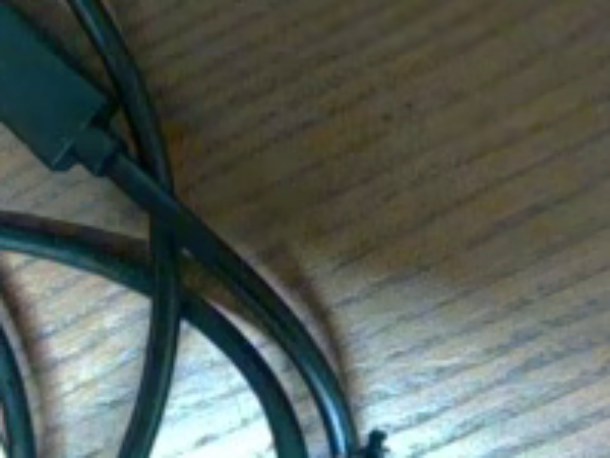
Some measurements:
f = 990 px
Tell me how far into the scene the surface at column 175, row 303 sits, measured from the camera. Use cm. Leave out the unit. 15.3
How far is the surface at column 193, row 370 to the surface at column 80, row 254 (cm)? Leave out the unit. 2.6
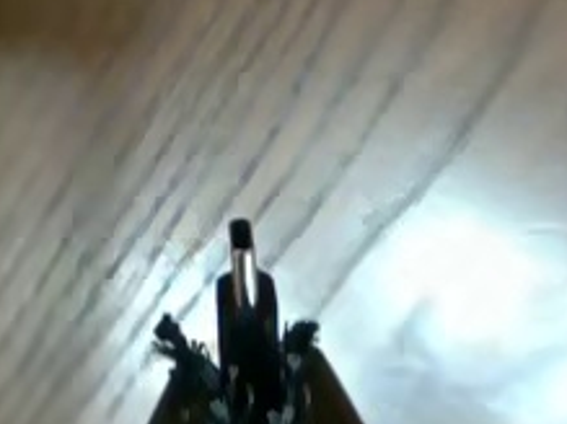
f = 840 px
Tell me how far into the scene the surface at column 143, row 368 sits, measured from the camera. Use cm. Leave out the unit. 16.9
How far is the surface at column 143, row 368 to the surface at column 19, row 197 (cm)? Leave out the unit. 4.3
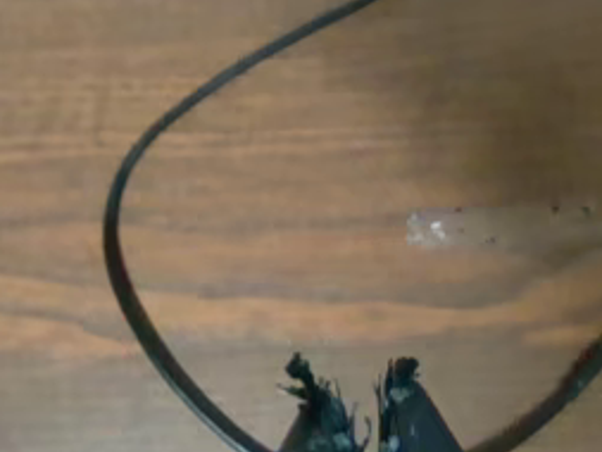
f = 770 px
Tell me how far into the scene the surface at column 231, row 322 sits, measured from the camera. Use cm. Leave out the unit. 30.5
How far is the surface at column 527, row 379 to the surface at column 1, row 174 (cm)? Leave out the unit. 22.5
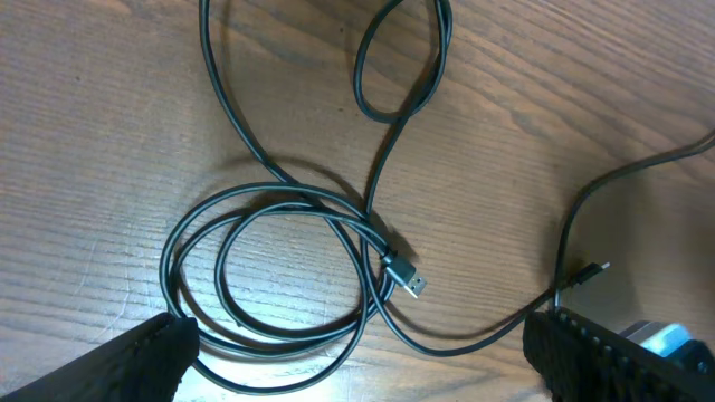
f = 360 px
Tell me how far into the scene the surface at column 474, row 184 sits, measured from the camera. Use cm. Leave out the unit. 25.2
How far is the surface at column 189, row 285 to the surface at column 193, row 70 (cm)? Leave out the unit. 12.0
